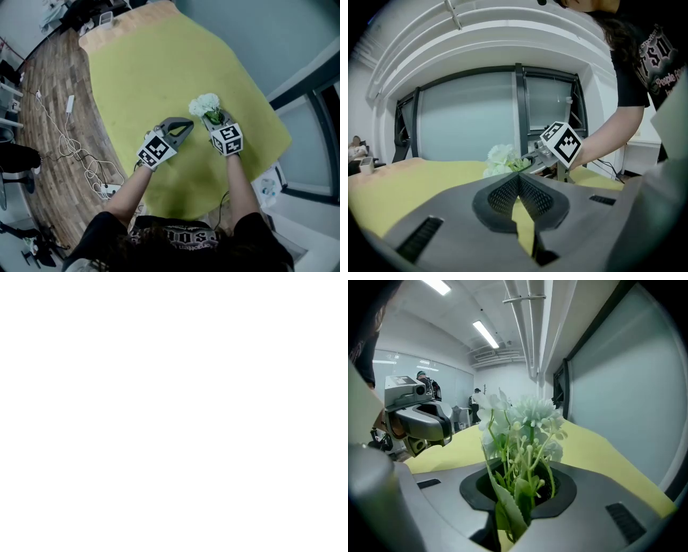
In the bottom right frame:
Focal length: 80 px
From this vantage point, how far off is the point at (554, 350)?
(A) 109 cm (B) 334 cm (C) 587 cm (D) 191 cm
(A)
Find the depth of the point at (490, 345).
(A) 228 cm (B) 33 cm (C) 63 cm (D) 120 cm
(A)
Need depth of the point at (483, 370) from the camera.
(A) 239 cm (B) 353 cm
(B)
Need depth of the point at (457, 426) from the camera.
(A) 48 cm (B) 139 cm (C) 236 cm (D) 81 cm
(C)
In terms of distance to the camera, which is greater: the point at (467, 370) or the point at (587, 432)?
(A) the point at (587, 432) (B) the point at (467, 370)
(B)
